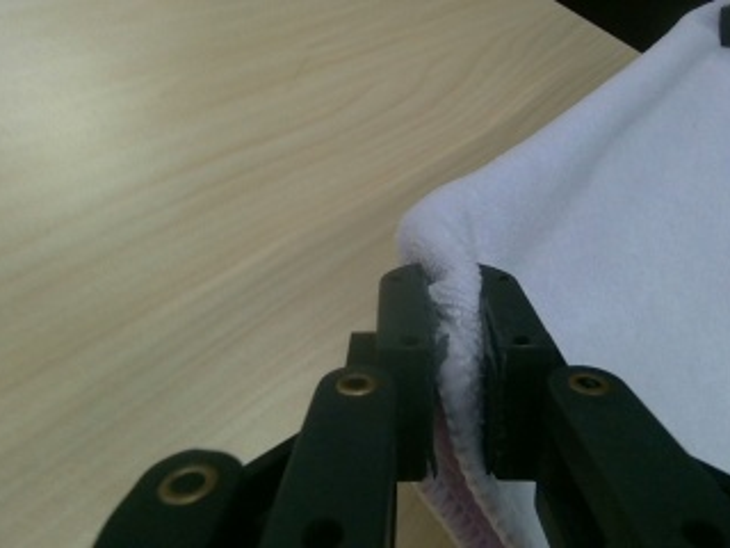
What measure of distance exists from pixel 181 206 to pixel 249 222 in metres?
0.030

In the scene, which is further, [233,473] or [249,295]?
[249,295]

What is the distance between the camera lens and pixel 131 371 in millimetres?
172

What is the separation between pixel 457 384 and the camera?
0.293ft

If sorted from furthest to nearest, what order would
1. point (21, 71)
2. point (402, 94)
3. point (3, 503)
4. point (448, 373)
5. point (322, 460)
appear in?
point (402, 94) → point (21, 71) → point (3, 503) → point (448, 373) → point (322, 460)

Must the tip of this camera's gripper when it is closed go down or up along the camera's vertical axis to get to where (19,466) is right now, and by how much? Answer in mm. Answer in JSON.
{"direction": "down", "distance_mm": 48}

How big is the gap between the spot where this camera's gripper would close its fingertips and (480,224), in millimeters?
58

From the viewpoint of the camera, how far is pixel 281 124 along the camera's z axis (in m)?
0.266

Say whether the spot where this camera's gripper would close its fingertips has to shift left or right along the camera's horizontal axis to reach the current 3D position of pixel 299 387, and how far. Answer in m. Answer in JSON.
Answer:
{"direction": "left", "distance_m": 0.040}

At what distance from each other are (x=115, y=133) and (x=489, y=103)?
222mm

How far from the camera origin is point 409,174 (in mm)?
262

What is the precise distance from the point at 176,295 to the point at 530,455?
0.151 metres

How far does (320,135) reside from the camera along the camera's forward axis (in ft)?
0.873

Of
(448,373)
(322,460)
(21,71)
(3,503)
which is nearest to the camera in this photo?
(322,460)

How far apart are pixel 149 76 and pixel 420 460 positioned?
26.0cm

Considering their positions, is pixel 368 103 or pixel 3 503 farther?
pixel 368 103

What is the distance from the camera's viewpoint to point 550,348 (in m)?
0.075

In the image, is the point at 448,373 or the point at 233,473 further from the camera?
the point at 448,373

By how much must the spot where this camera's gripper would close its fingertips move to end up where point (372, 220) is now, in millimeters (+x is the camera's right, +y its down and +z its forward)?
(-13, -33, 124)

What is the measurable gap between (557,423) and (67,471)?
0.146 m

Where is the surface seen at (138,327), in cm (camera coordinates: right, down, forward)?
(-8.0, 1.9, 18.1)

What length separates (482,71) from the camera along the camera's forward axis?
347mm

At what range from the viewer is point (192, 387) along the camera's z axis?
0.564 feet

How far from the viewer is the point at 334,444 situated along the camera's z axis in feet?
0.198

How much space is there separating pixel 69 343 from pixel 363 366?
14.0 centimetres

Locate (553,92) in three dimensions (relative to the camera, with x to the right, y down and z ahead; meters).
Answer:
(0.138, -0.133, 0.353)

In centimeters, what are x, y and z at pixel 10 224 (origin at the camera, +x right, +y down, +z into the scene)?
(-13.4, -1.9, 19.6)
